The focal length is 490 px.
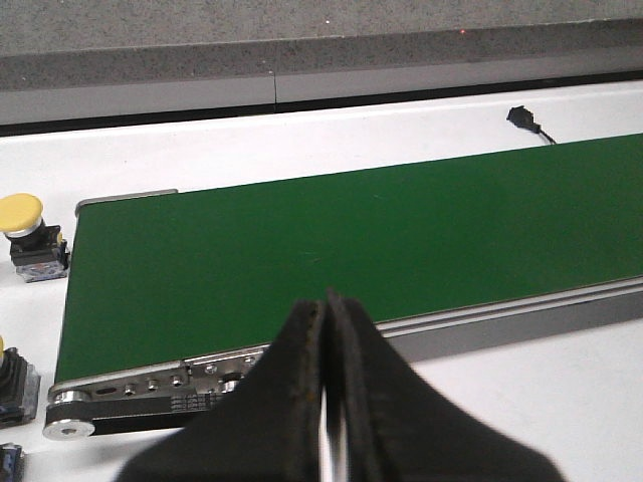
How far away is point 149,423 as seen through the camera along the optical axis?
30.8cm

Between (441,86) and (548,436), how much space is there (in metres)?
0.415

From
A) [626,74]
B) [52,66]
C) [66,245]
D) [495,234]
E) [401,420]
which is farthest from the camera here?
[626,74]

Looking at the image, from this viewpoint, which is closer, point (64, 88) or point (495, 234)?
point (495, 234)

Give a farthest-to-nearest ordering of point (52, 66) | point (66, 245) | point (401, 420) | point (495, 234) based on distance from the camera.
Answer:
point (52, 66) > point (66, 245) > point (495, 234) > point (401, 420)

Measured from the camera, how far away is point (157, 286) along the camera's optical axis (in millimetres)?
348

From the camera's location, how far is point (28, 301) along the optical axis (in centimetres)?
41.4

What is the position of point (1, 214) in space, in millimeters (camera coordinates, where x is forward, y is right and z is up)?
(378, -244, 3)

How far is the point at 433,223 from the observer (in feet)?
1.290

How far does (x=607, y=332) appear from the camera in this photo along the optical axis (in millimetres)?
411

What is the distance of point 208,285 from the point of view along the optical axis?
0.350 metres

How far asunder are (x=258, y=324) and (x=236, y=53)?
31.8 cm

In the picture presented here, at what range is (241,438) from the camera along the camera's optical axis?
0.063m

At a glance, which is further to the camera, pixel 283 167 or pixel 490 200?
pixel 283 167

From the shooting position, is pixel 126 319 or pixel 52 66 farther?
pixel 52 66

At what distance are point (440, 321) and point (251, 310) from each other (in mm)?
132

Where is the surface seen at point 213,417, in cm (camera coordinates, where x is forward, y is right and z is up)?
(6.8, -1.5, -2.7)

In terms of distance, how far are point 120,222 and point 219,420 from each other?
1.143 ft

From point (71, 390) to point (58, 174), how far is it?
290 mm

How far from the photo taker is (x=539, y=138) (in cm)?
57.9

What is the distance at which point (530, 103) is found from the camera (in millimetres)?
624

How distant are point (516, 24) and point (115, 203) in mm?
467

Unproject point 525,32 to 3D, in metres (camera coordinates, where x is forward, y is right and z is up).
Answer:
(0.569, 0.233, 0.213)
